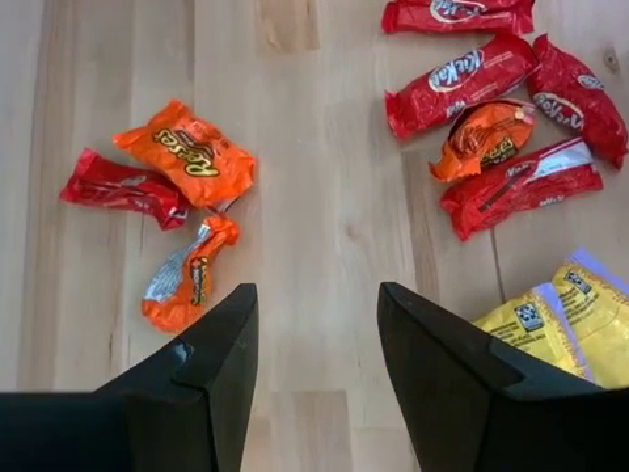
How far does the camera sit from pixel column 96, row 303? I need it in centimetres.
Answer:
Around 25.9 centimeters.
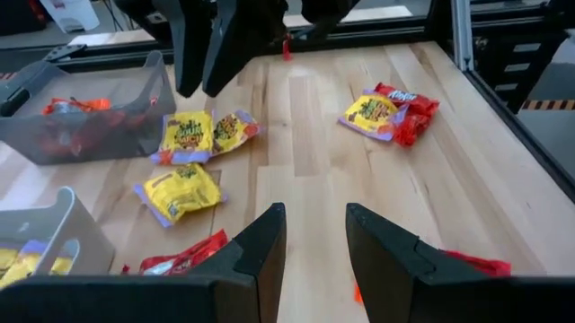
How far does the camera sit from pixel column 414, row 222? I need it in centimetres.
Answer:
Around 28.4 centimeters.
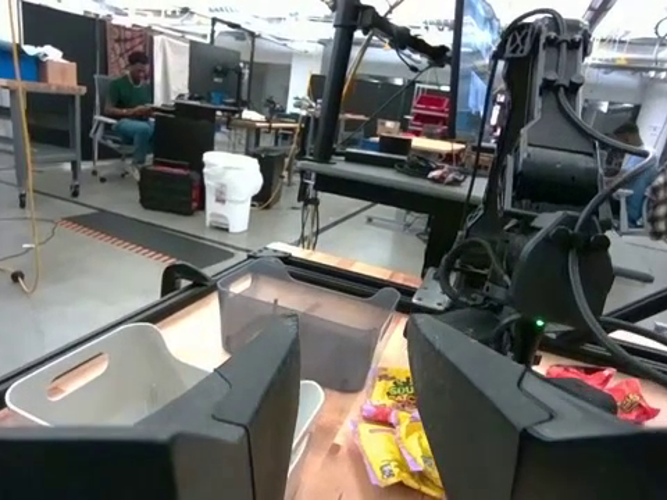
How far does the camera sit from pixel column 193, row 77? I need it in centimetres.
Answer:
Around 448.9 centimeters.
